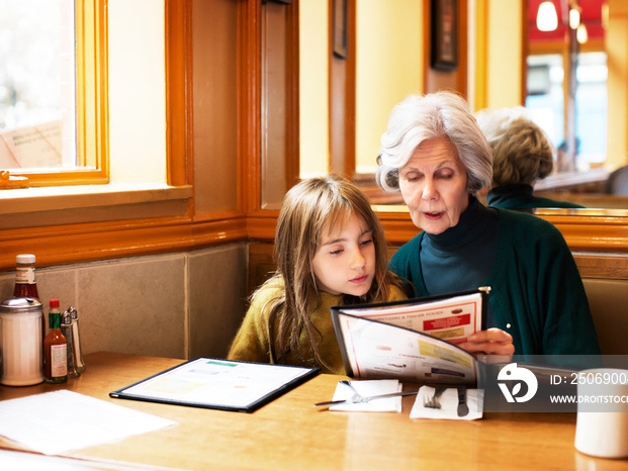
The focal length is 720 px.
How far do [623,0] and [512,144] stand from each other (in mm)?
8733

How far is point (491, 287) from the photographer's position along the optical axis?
75.4 inches

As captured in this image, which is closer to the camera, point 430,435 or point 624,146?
point 430,435

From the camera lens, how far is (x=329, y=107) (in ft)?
11.3

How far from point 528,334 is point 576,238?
478mm

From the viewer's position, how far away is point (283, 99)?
265 cm

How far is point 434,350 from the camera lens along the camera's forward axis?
147cm

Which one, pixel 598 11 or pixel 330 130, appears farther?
pixel 598 11

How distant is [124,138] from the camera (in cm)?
225

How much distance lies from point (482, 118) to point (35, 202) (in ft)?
5.87

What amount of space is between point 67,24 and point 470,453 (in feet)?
5.80

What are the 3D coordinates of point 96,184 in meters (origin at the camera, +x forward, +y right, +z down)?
(2.24, -0.67, -0.16)

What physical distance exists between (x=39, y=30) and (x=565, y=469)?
1.88 meters

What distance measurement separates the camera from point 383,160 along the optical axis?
6.64 feet

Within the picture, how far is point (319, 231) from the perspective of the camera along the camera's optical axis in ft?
6.13

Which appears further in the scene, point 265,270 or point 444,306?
point 265,270

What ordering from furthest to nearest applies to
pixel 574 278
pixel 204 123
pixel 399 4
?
pixel 399 4 > pixel 204 123 > pixel 574 278

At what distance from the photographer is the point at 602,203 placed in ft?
12.0

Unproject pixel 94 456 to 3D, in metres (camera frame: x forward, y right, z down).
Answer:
(1.19, -0.36, 0.36)

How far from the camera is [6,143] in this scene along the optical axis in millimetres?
2077

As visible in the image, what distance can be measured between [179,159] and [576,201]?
295 cm

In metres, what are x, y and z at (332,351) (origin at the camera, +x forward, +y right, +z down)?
(1.89, 0.05, 0.30)

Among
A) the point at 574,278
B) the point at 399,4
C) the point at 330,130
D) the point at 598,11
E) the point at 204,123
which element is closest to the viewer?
the point at 574,278
